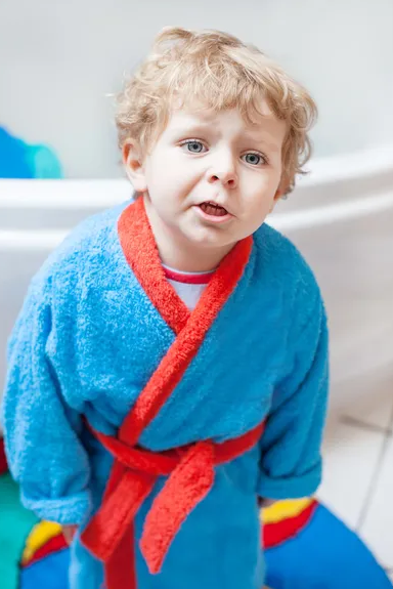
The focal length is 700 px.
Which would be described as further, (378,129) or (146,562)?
(378,129)

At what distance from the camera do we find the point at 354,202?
1109 mm

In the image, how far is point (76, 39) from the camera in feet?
5.35

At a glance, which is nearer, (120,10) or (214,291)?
(214,291)

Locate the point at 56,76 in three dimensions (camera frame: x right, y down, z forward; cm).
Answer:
(-33, -51, 164)

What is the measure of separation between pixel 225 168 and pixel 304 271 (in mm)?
202

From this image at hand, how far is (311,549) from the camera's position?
44.9 inches

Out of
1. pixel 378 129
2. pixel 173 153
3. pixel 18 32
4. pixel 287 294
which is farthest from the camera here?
pixel 18 32

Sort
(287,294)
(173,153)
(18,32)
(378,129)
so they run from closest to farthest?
1. (173,153)
2. (287,294)
3. (378,129)
4. (18,32)

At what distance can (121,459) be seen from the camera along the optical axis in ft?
2.43

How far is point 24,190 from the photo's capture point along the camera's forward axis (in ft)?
3.03

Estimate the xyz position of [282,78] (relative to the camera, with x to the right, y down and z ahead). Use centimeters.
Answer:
(8, -19, 61)

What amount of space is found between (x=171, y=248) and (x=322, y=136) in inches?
35.5

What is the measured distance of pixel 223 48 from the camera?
0.61m

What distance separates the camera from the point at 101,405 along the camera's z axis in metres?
0.71

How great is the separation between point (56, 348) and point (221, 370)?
0.16 meters

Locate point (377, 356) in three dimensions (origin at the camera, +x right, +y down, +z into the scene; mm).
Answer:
(354, 122, 1363)

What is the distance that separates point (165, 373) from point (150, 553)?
0.22 m

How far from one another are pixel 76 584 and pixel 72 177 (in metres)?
0.95

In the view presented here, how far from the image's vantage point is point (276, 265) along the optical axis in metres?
0.71

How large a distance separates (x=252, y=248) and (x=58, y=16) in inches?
44.7

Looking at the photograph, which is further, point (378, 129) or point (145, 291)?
point (378, 129)

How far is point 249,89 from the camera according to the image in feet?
1.90
